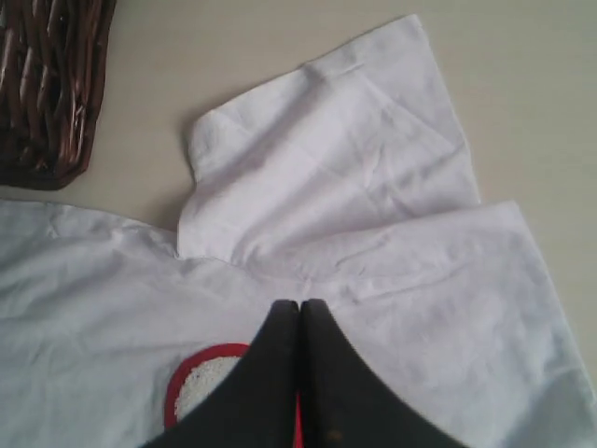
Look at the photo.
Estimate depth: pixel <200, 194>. Approx. 304 mm.
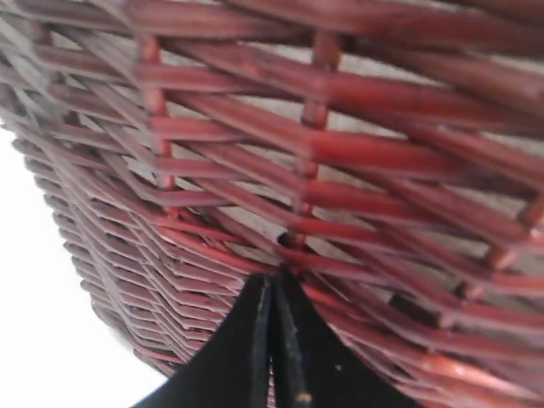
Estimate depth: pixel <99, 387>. Approx. 281 mm.
